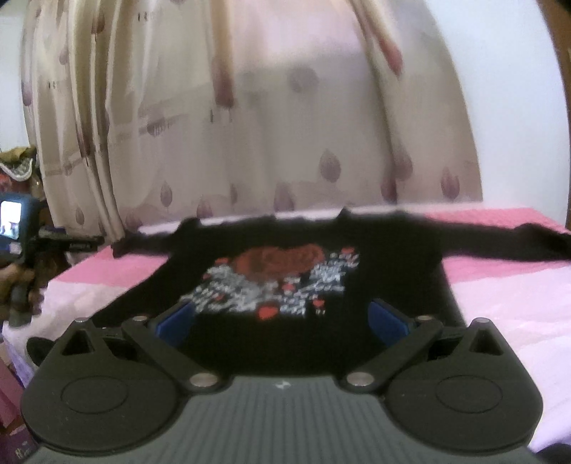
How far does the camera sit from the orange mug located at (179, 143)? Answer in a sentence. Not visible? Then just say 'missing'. missing
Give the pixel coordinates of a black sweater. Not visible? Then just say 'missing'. (271, 257)
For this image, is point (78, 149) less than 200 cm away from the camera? Yes
